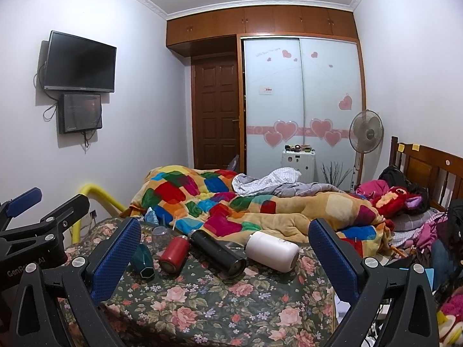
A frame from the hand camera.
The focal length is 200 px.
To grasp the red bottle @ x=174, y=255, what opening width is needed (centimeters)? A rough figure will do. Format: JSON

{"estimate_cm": 6}

